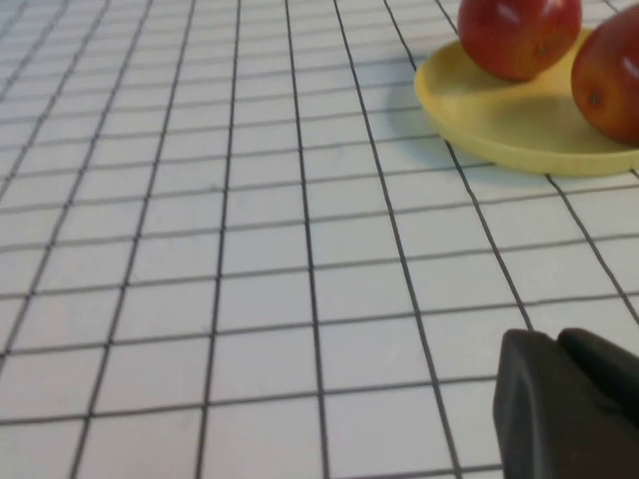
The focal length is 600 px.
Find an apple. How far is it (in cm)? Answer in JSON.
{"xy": [515, 39], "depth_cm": 40.6}
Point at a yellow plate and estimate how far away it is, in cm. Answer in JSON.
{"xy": [526, 127], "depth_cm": 40.6}
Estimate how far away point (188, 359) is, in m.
0.28
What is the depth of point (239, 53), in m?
0.54
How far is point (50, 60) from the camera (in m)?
0.56
